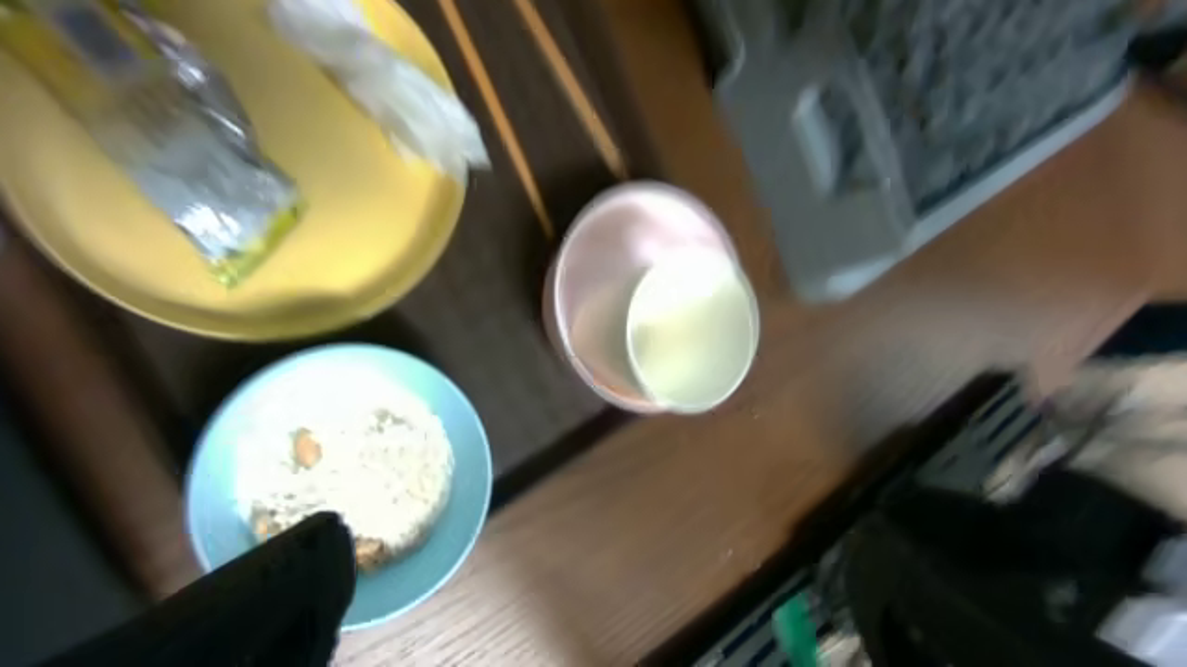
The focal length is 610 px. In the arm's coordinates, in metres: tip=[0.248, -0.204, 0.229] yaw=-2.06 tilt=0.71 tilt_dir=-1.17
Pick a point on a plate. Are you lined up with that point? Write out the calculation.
Plate: pixel (353, 234)
Where the gripper would land if lowered straight down: (377, 432)
Error right in the image ≈ -0.014 m
Error up in the image ≈ 0.097 m
Image right, in the arm's axes = (cos(yaw), sin(yaw)) = (cos(-2.06), sin(-2.06)) = (-0.470, -0.883)
Image up, in the arm's axes = (-sin(yaw), cos(yaw)) = (0.883, -0.470)
Move = error right × image right + error up × image up = -0.014 × (-0.470, -0.883) + 0.097 × (0.883, -0.470) = (0.092, -0.033) m
New position = tip + move = (0.248, -0.204) + (0.092, -0.033) = (0.340, -0.237) m
Distance to move = √(0.092² + (-0.033)²) = 0.098 m
Lined up (within 0.02 m)? 0.098 ≥ 0.02, so no
